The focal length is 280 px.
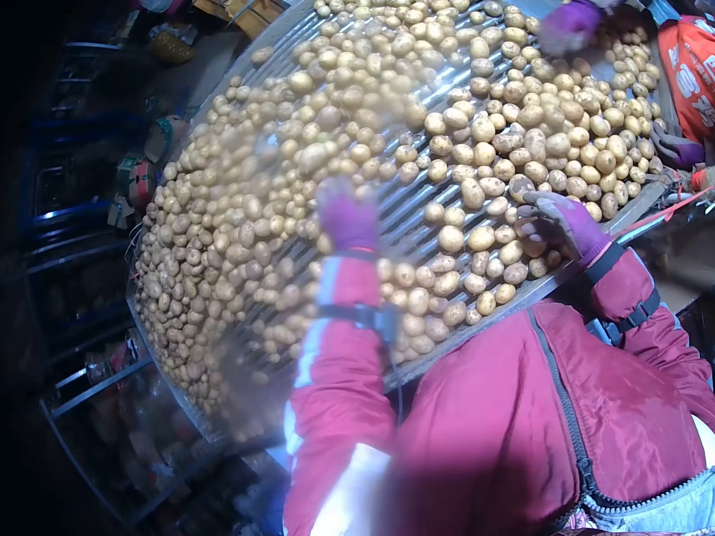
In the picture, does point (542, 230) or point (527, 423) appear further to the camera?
point (542, 230)

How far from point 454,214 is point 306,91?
451 mm

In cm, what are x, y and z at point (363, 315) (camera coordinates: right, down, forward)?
(0.8, 6.9, 39.7)

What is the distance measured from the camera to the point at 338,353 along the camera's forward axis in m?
0.345

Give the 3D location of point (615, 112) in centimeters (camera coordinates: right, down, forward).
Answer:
(48.5, -32.0, 28.6)

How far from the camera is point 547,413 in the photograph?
14.6 centimetres

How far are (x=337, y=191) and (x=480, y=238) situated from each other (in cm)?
26.7

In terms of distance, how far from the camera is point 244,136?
0.607 meters

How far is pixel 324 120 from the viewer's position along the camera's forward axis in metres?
0.511

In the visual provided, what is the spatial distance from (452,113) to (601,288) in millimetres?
382

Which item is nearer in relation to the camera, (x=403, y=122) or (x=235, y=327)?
(x=403, y=122)

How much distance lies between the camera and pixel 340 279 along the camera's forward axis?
391mm

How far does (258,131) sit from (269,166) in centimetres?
10.1

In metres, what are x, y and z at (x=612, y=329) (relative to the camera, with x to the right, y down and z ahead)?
(0.338, 0.083, 0.243)

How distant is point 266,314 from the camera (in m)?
0.712

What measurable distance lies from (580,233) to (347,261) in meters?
0.335

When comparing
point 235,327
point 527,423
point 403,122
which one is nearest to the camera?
point 527,423

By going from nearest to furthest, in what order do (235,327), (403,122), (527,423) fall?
(527,423) → (403,122) → (235,327)

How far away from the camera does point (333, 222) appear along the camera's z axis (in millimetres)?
475

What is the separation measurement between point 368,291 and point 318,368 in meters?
0.133

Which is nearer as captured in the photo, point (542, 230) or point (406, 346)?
point (542, 230)

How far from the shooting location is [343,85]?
482mm

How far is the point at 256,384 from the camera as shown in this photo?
766 mm
